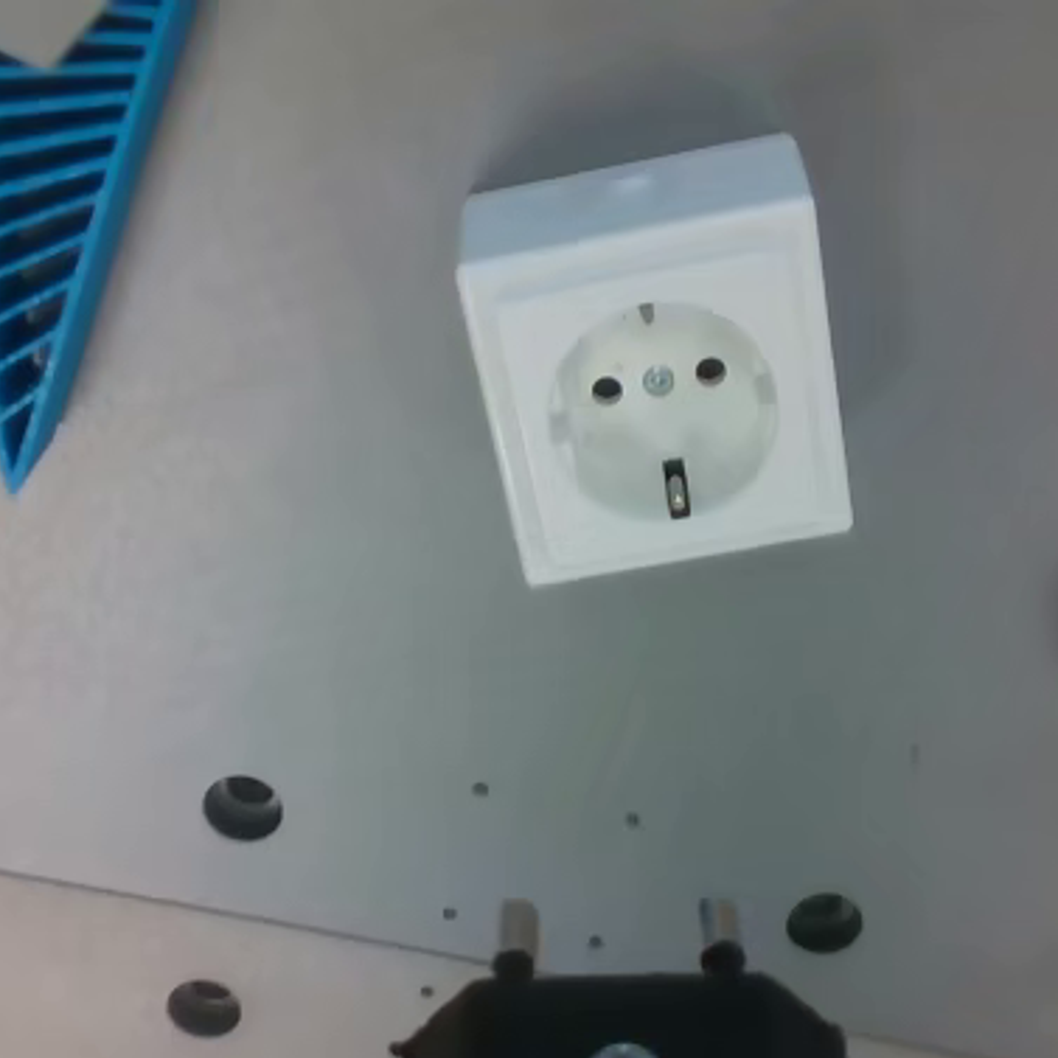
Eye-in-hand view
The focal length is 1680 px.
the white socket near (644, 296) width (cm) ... 6.0
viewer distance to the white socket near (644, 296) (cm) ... 28.5
